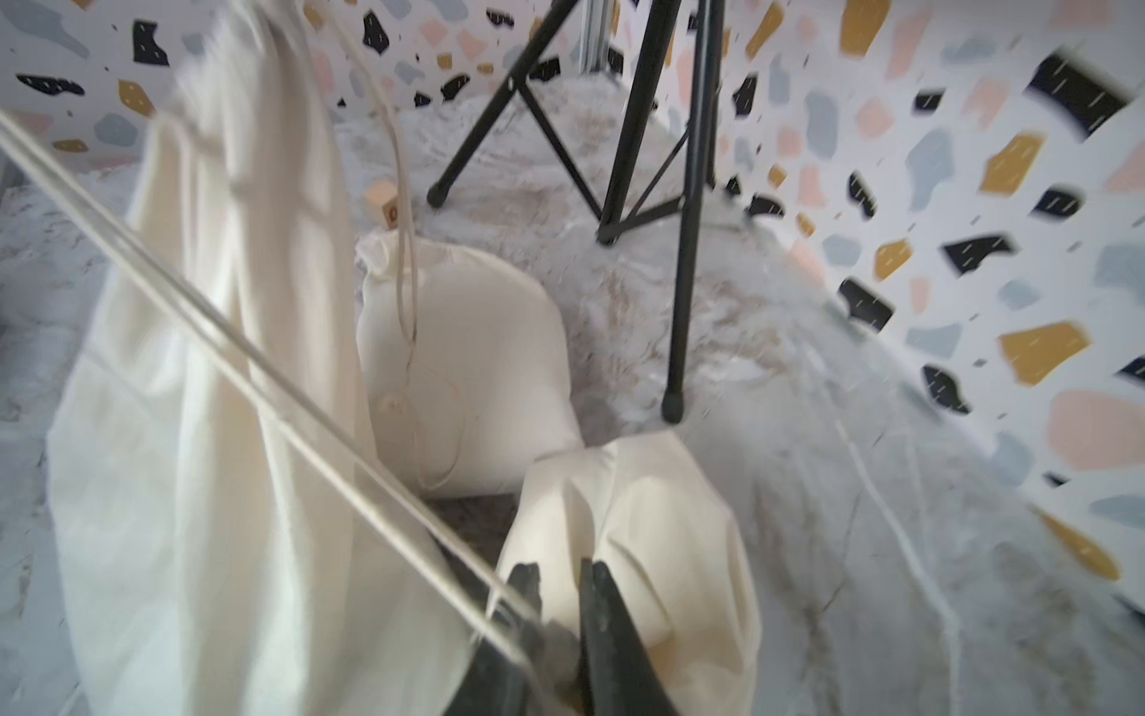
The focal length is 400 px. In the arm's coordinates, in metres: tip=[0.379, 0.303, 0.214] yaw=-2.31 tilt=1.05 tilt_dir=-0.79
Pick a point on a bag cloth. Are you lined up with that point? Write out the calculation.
Bag cloth: pixel (244, 602)
Going straight down, the gripper lands at: (539, 621)
Gap right in the image ≈ -0.098 m
Gap up in the image ≈ -0.002 m
Image right, in the arm's axes = (cos(yaw), sin(yaw)) = (cos(-2.31), sin(-2.31)) = (-0.674, -0.739)
Image up, in the arm's axes = (-sin(yaw), cos(yaw)) = (0.739, -0.674)
Move = gap right × image right + gap up × image up = -0.098 × (-0.674, -0.739) + (-0.002) × (0.739, -0.674) = (0.065, 0.074) m
New position = tip + move = (0.379, 0.303) + (0.065, 0.074) = (0.444, 0.377) m
Distance to move = √(0.065² + 0.074²) = 0.098 m
Lined up (within 0.02 m)? 0.098 ≥ 0.02, so no
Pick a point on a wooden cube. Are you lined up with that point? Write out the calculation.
Wooden cube: pixel (383, 192)
Going straight down, the gripper lands at: (539, 621)
Gap right in the image ≈ -0.169 m
Gap up in the image ≈ 0.333 m
Image right, in the arm's axes = (cos(yaw), sin(yaw)) = (cos(-2.31), sin(-2.31)) = (-0.674, -0.739)
Image up, in the arm's axes = (-sin(yaw), cos(yaw)) = (0.739, -0.674)
Move = gap right × image right + gap up × image up = -0.169 × (-0.674, -0.739) + 0.333 × (0.739, -0.674) = (0.360, -0.100) m
New position = tip + move = (0.379, 0.303) + (0.360, -0.100) = (0.739, 0.203) m
Distance to move = √(0.360² + (-0.100)²) = 0.374 m
Lined up (within 0.02 m)? 0.374 ≥ 0.02, so no
